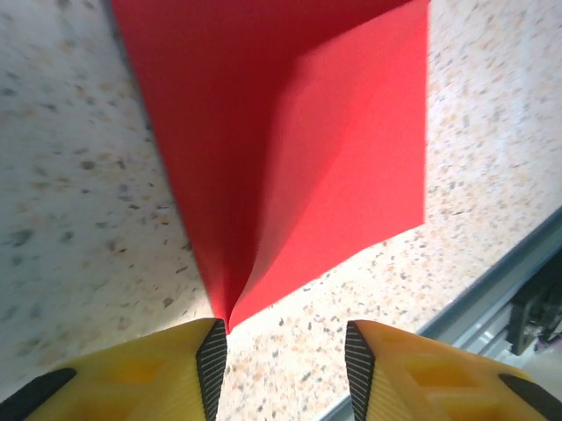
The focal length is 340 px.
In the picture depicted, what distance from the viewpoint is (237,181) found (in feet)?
0.321

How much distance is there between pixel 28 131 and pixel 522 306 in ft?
1.040

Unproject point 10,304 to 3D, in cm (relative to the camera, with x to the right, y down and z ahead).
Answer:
(-6.1, 2.1, 7.6)

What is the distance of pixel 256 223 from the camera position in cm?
10.6

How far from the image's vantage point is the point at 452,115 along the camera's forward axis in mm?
144

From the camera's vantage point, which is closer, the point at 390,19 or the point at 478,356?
the point at 478,356

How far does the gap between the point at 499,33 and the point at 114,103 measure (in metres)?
0.156

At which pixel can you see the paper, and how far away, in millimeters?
(290, 157), 105 millimeters

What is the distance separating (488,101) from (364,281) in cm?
10.1

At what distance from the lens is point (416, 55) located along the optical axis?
0.397 feet

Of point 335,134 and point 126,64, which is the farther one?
point 335,134

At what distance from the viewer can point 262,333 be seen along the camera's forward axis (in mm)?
123

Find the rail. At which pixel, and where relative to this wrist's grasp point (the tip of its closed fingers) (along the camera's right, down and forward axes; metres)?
[492,289], offset (0.154, 0.024, 0.155)

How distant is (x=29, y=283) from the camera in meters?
0.077

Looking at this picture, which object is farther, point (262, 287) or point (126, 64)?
point (262, 287)

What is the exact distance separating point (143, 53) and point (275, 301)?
0.086 m

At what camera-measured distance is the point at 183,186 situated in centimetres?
8.9

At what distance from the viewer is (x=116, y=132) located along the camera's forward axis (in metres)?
0.077

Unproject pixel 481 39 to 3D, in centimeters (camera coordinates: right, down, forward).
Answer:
(8.2, -7.0, 13.9)
